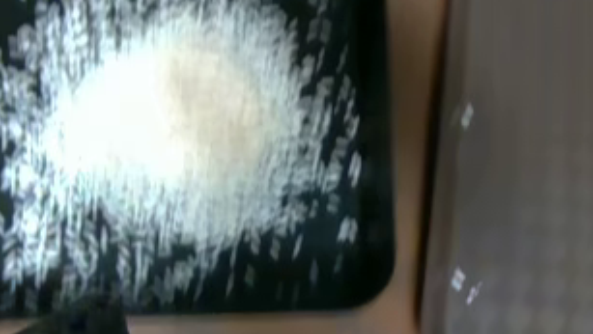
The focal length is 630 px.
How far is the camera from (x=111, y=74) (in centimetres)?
32.5

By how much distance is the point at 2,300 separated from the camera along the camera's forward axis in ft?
0.987

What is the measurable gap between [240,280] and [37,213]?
0.096 meters

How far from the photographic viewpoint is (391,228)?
0.954ft

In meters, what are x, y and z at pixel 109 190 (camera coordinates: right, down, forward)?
(-0.085, 0.010, 0.313)

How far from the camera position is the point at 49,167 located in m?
0.314

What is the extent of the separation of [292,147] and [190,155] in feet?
0.161

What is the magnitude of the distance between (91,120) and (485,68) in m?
0.205

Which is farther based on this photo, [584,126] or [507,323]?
[584,126]

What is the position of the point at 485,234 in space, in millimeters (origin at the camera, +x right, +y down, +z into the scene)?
(97, 35, 315)

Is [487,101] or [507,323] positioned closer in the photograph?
[507,323]

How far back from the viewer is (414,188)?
32.1 cm

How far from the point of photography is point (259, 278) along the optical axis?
0.306 metres

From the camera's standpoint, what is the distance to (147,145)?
31.8 centimetres

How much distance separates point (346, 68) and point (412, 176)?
0.067 metres

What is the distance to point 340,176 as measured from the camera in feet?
1.047

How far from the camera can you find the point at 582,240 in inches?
12.43

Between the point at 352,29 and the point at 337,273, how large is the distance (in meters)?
0.129

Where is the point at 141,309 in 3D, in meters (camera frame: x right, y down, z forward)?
(-0.066, 0.063, 0.301)

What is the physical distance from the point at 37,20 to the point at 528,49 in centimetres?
26.0

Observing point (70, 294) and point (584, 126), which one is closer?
point (70, 294)
